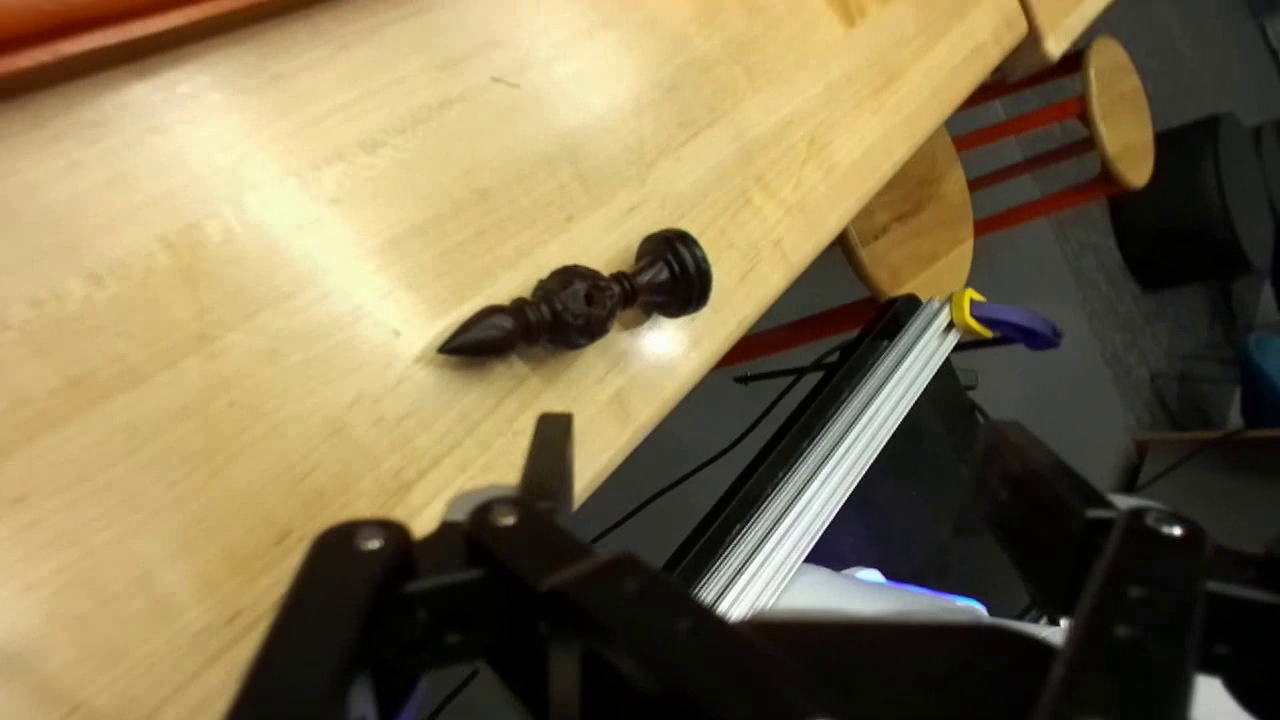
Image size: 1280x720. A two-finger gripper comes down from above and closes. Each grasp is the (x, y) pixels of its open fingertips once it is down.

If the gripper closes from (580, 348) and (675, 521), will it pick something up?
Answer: No

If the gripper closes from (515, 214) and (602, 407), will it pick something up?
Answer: Yes

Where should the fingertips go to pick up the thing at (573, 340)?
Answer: [[538, 241], [582, 382]]

